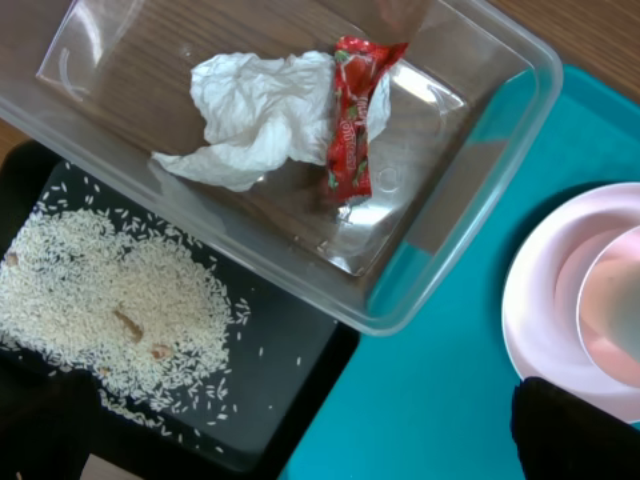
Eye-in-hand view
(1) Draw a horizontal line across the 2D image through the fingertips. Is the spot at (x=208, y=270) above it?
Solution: yes
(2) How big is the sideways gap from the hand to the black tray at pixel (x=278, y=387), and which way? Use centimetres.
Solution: left 2.5 cm
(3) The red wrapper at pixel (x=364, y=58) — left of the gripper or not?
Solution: no
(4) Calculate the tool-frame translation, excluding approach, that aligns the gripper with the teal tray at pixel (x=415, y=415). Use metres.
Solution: right 0.087 m, then down 0.211 m
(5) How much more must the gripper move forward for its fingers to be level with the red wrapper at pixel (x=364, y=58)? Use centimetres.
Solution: 25.4 cm
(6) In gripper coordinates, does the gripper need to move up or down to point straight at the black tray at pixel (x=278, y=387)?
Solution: down
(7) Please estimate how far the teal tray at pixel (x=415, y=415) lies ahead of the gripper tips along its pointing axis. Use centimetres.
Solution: 18.4 cm
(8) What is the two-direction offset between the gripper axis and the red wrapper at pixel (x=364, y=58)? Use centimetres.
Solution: right 3.9 cm, then up 5.5 cm
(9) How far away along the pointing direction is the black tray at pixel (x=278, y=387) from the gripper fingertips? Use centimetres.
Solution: 19.0 cm
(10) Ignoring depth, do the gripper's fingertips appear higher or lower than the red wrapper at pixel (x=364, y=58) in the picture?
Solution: lower
